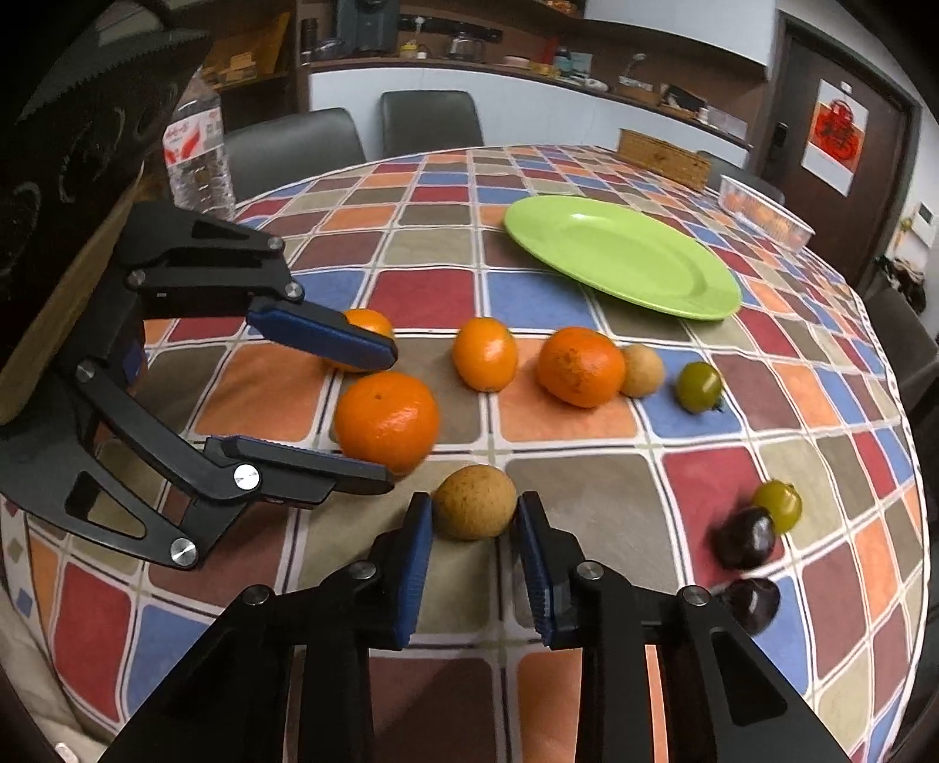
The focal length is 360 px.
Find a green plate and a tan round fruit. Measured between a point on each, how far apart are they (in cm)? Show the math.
Green plate: pixel (604, 245), depth ≈ 29.2 cm
Tan round fruit: pixel (474, 504), depth ≈ 10.5 cm
Offset across the image ≈ 21.1 cm
Depth offset = 29.2 - 10.5 = 18.7 cm
Straight-line distance = √(offset across the image² + depth offset²) = √(21.1² + 18.7²) = 28.2 cm
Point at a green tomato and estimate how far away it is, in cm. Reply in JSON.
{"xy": [699, 388], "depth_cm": 16.1}
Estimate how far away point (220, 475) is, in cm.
7.6
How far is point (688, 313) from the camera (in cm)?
20.1
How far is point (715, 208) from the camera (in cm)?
57.7
